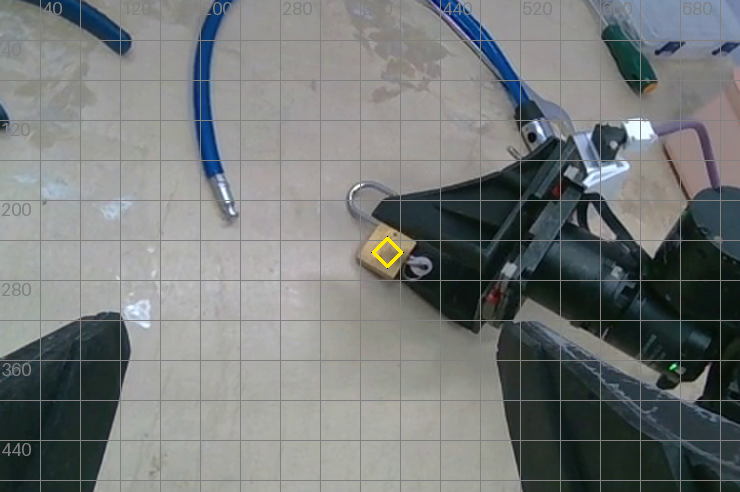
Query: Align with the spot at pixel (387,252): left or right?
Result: Right
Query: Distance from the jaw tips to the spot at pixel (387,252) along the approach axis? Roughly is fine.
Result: 217mm
